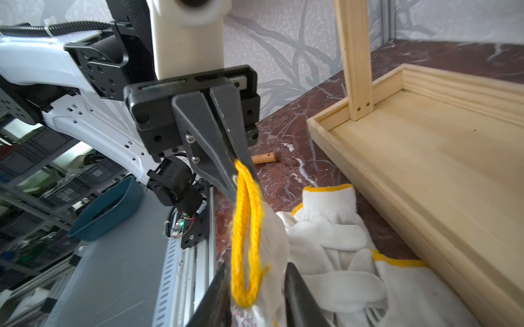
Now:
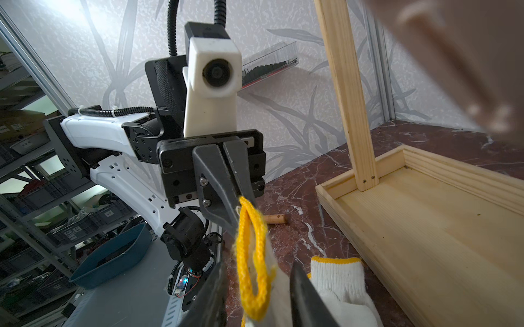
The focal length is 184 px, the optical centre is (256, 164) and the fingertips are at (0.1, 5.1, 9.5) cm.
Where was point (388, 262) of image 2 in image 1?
[380, 183]
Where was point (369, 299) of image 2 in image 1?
[360, 218]
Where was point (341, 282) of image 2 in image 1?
[333, 208]
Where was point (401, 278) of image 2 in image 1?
[393, 196]
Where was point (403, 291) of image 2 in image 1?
[394, 208]
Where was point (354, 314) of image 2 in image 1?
[345, 233]
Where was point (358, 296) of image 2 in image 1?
[349, 217]
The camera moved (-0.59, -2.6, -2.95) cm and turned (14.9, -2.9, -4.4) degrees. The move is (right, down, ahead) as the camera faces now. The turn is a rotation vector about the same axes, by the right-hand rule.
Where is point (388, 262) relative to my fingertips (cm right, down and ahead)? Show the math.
Same point in image 1: (380, 183)
Lens distortion: small, but non-square pixels can throw off triangulation
Depth ≈ 25.2 cm
Right of the camera ≈ 18.1 cm
Down from the camera ≈ 12.5 cm
From the fingertips = (right, down, depth) - fingertips = (18.1, 12.5, 25.2) - (0.1, 5.1, 9.5) = (18.0, 7.4, 15.7) cm
Would closing now pinch that exact spot? no
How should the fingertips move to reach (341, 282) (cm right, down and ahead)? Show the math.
Same point in image 1: (333, 208)
Lens distortion: small, but non-square pixels can throw off triangulation
Depth ≈ 26.3 cm
Right of the camera ≈ 12.2 cm
Down from the camera ≈ 15.8 cm
From the fingertips = (right, down, depth) - fingertips = (12.2, 15.8, 26.3) - (0.1, 5.1, 9.5) = (12.1, 10.7, 16.8) cm
Would closing now pinch that exact spot? no
